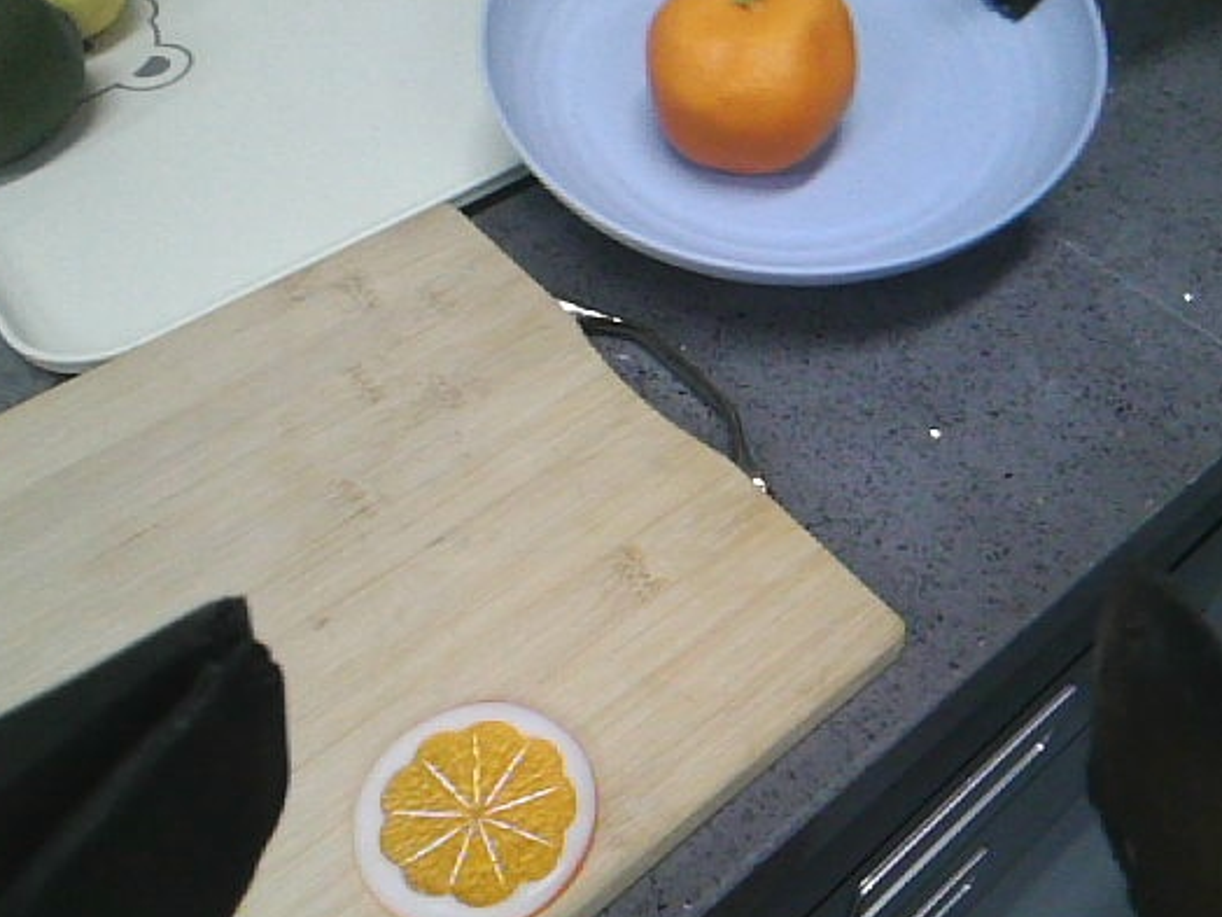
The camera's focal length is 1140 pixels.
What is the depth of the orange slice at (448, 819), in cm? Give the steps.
Physical size: about 5.8 cm
Edge pixels: (355, 819), (593, 819)
Apparent size = 593 - 355 = 238 px
Distance from the camera = focal length * physical size / apparent size = 1140 * 5.8 / 238 = 27.8 cm
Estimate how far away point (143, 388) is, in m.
0.37
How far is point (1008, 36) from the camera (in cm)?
46.0
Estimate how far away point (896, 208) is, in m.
0.42
